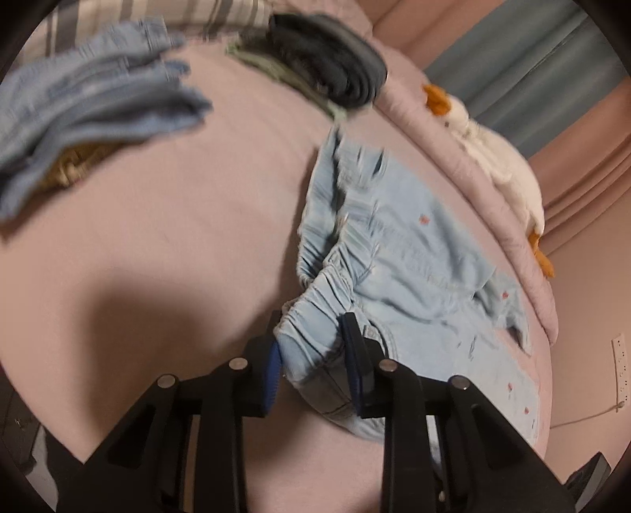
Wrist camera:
Which is the closer of the two, the light blue pants at (414, 256) or the pink bed at (177, 237)?
The pink bed.
The spot at (400, 78) nearer to the lens than the spot at (404, 132)?
No.
Give me the range from the camera to the spot at (243, 200). I need it in inches. Round it.
About 7 in.
Guess how far the spot at (370, 233) is from the lens. I need it in inches. Round it.
About 8 in.
What distance is the spot at (300, 115) from the camera at? I need it in inches. Round it.
About 11 in.
